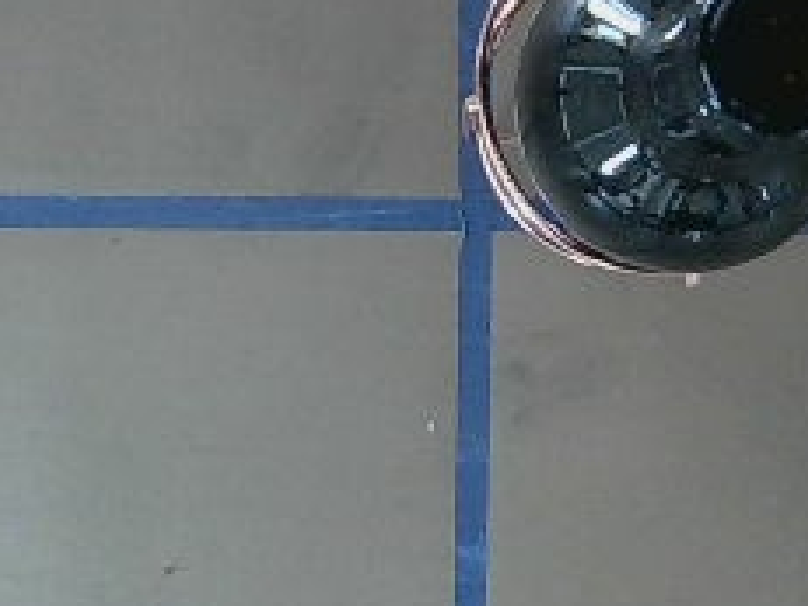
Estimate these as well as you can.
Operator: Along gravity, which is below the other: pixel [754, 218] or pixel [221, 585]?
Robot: pixel [221, 585]
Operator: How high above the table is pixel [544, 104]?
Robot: ~16 centimetres
